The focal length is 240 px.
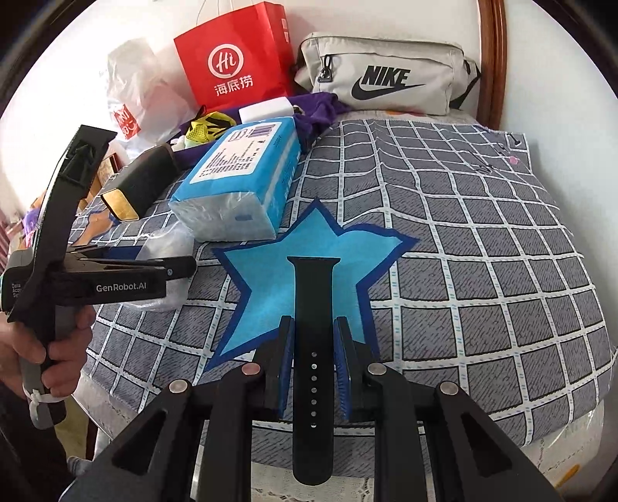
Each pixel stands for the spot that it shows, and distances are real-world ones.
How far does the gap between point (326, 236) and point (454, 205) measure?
0.421 feet

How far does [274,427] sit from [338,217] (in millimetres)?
168

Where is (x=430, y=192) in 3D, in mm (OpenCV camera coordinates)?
(115, -70, 208)

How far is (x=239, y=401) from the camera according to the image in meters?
0.06

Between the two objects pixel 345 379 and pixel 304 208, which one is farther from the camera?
pixel 304 208

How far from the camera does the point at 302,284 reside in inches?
5.19

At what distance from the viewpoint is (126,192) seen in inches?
9.38

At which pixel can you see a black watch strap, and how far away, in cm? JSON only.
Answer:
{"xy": [313, 348], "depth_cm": 10.7}

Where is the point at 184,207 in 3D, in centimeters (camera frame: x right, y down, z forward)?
(-11.0, -4.7, 17.7)

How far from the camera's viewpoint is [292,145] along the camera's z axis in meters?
0.25

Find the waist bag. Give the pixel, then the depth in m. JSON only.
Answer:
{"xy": [386, 73], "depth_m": 0.322}

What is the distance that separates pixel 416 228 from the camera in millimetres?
180

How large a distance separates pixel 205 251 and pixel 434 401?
20.7cm

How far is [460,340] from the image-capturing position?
123 millimetres

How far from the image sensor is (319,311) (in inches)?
4.74

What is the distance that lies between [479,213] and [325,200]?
0.502 feet

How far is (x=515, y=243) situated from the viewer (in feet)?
0.51

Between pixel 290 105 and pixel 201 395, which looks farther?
pixel 290 105

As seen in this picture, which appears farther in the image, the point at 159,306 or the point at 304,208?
the point at 304,208
